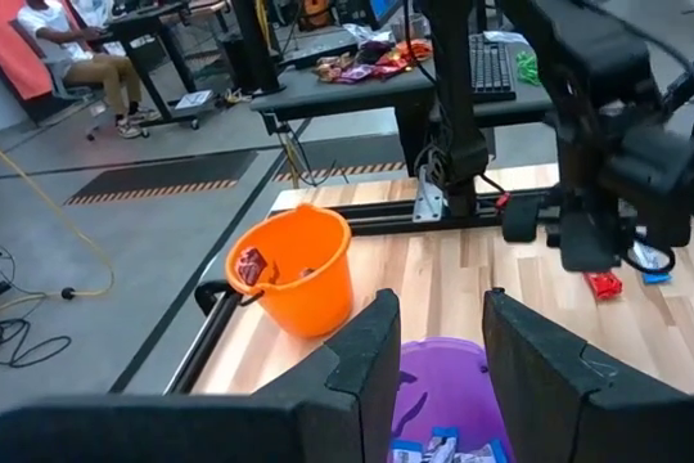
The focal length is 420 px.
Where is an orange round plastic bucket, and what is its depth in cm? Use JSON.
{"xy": [288, 265], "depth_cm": 63.9}
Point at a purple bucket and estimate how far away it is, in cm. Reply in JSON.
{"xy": [445, 398], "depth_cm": 42.9}
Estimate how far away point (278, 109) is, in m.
1.019
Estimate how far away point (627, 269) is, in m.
0.585
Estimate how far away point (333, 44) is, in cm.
118.3
